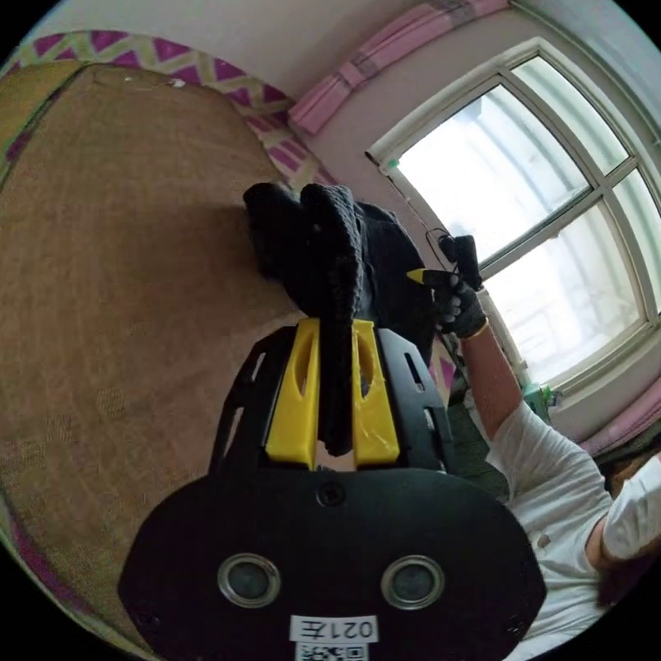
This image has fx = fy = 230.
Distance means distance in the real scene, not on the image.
Between the point at 180,158 and the point at 172,398, the distance is 62.2 cm.
The estimated depth of the point at 273,277 from the camera is 50.8 cm.
The camera is separated from the point at 172,398 by 26.0 cm.
Of the point at 365,164 and the point at 134,300, the more remote from the camera is the point at 365,164.
Of the point at 174,316 and the point at 180,158, the more remote from the camera is the point at 180,158.
Judging by eye, the point at 300,434 is 6.9 cm from the camera.
